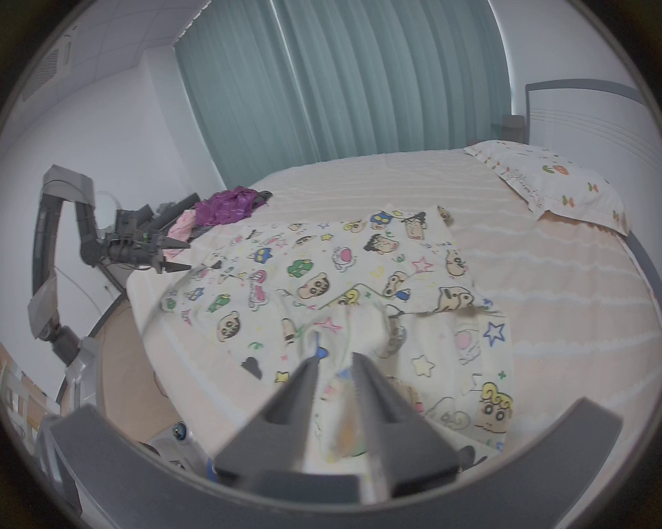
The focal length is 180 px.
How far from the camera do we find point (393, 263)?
0.251 m

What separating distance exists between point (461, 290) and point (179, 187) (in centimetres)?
296.3

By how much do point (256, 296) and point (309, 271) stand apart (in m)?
0.094

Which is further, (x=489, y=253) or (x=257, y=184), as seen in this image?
(x=257, y=184)

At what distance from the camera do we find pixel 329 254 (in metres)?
0.317

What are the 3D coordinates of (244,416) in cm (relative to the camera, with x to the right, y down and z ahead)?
(-8.9, 15.9, 14.0)

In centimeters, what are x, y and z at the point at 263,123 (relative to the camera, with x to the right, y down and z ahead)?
(-67.0, -142.2, 144.4)

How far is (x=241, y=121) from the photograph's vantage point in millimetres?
1493

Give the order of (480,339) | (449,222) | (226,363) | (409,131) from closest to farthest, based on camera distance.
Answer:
1. (480,339)
2. (226,363)
3. (449,222)
4. (409,131)

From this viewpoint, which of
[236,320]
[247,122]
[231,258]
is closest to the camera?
[236,320]

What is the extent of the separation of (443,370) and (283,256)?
316mm

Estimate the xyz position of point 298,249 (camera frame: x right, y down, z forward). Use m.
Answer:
(-0.064, -0.031, 0.352)

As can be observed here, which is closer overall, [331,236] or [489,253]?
[489,253]

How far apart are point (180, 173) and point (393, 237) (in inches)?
112.09

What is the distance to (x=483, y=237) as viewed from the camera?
0.805 ft

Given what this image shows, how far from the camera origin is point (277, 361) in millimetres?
176

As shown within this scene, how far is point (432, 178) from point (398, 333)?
1.790ft

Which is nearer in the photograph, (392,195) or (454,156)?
(392,195)

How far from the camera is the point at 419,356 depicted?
5.68 inches

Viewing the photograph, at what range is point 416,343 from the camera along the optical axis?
0.156 meters

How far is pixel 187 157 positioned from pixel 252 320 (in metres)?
2.833

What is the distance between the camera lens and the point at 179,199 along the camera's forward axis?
1.906 m

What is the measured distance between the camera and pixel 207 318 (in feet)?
0.789
